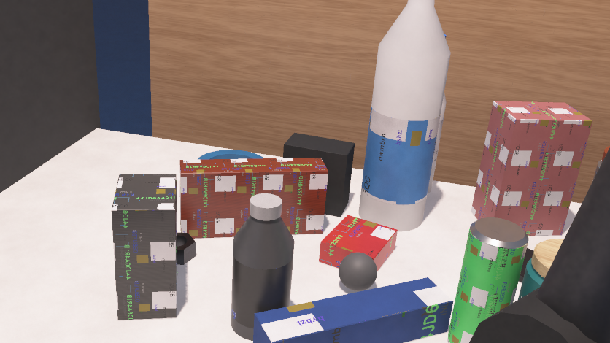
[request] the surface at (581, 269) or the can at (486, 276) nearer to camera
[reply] surface at (581, 269)
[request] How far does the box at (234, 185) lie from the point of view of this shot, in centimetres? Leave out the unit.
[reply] 78.9
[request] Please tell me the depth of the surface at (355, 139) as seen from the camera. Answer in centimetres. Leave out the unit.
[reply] 129.9
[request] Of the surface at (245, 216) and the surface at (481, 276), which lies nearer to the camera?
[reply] surface at (481, 276)
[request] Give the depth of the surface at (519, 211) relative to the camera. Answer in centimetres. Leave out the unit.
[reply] 85.9
